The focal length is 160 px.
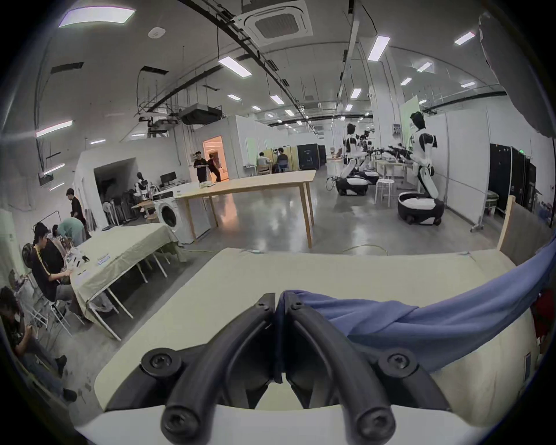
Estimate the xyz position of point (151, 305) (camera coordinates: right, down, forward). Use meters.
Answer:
(-1.209, 0.781, 1.129)

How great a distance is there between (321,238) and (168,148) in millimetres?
7561

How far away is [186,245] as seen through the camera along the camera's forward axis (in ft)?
7.25

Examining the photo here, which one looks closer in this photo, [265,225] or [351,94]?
[265,225]

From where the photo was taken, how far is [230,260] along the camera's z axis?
3.067 feet

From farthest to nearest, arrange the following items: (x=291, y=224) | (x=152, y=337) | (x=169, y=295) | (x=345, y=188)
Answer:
1. (x=345, y=188)
2. (x=291, y=224)
3. (x=169, y=295)
4. (x=152, y=337)

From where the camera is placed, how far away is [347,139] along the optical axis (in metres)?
2.90

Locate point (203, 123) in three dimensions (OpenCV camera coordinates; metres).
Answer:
(-3.212, -4.252, 5.750)

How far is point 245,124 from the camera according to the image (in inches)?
247.04

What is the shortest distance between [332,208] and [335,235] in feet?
3.33

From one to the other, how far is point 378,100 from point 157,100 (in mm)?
7370

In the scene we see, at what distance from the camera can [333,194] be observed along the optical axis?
12.074 feet

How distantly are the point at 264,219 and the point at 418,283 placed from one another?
98.12 inches

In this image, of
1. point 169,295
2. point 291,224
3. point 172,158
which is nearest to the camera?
point 169,295

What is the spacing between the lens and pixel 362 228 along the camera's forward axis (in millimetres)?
2005

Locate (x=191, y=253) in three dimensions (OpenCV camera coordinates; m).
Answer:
(-1.159, 0.402, 1.987)

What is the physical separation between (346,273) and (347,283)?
0.07 m

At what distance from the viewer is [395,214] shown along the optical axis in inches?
85.90

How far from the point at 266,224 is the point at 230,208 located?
159.5 cm

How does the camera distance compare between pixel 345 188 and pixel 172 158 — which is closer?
pixel 345 188

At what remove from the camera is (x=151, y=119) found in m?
4.35

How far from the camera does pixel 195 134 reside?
6451 millimetres

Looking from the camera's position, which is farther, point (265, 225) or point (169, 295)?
point (265, 225)
